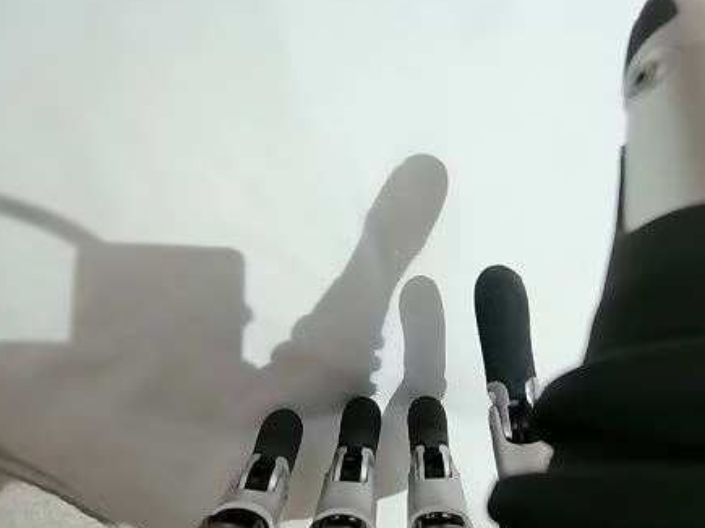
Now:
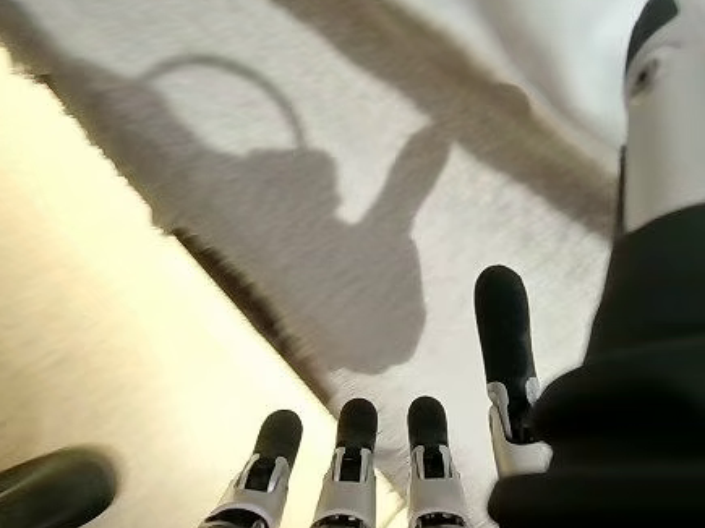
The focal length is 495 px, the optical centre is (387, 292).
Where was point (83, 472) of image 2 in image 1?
out of view
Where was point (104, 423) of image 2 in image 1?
out of view
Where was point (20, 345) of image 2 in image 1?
out of view
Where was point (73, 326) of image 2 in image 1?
out of view
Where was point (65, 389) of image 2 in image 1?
out of view
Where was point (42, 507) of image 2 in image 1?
out of view
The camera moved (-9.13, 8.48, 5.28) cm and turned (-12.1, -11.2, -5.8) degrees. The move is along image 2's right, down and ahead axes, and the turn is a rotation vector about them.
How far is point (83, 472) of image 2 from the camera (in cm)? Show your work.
In image 1: out of view, so can't triangulate
Depth ≈ 37.8 cm
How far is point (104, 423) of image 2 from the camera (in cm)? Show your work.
In image 1: out of view, so can't triangulate
Depth ≈ 38.1 cm
